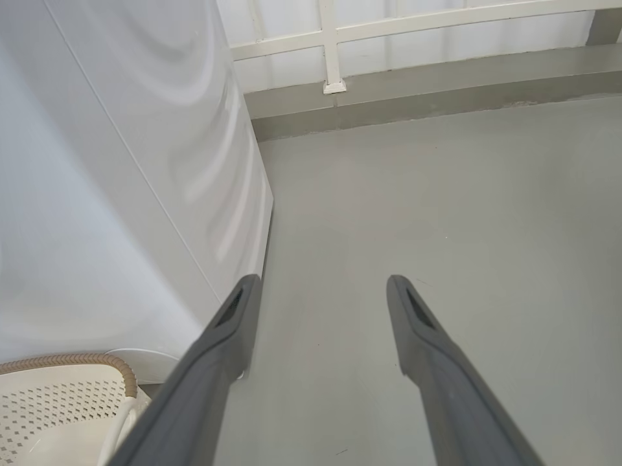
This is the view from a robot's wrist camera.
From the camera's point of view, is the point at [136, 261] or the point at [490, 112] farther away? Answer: The point at [490, 112]
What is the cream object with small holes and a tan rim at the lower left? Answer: A plastic basket.
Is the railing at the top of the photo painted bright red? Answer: No, the railing is an off-white or cream colour.
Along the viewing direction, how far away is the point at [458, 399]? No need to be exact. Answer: Roughly 6 cm
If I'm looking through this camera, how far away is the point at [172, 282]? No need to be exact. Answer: Roughly 28 cm
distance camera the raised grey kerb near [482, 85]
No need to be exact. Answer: Roughly 84 cm
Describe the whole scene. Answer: A two-fingered gripper points out over a mostly empty, smooth grey floor. A large glossy white panel with moulded ridges stands on the left, with part of a cream perforated basket in front of it. At the back, a pale railing runs above a low grey ledge.
